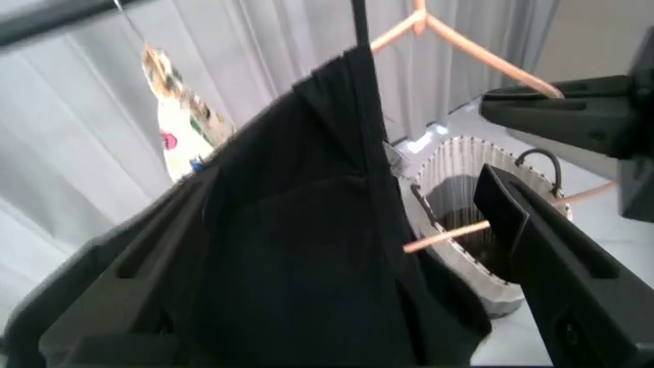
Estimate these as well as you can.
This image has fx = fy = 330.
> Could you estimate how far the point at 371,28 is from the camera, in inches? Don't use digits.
Forty-nine inches
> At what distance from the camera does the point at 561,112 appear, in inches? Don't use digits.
Eight inches
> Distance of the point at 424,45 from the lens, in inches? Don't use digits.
Fifty-five inches
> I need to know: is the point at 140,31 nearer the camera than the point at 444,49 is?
Yes
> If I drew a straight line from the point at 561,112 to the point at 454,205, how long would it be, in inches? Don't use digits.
Forty-two inches
